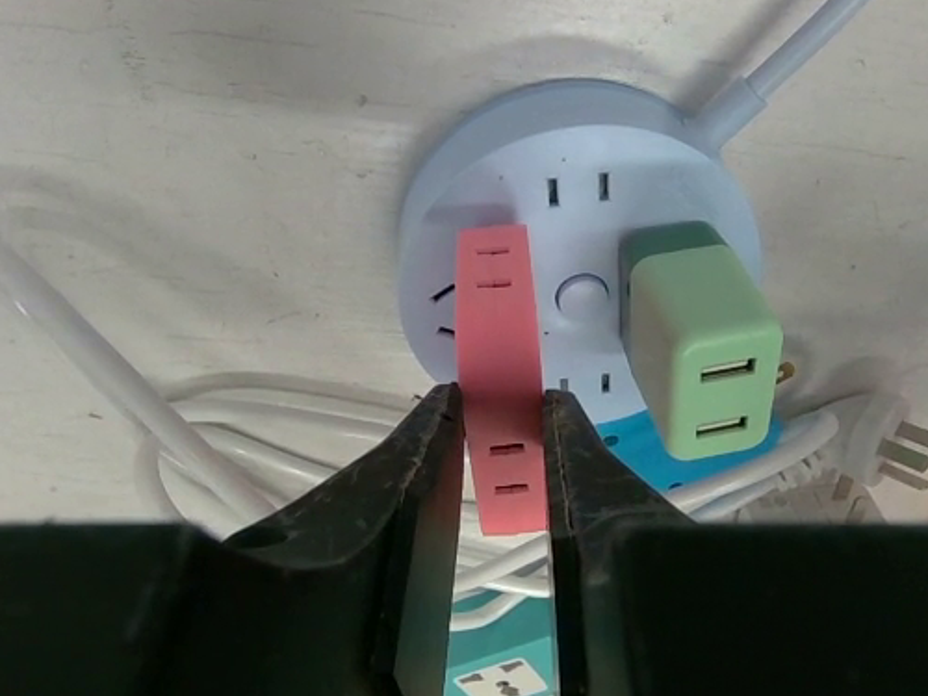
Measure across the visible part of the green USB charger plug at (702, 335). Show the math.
True size ≈ 5.8 cm
Endpoints: (681, 223), (724, 452)
Size in the image = √((724 − 681)² + (452 − 223)²) = 233 px
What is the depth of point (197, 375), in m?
0.239
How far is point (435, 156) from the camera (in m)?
0.197
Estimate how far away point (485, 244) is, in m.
0.164
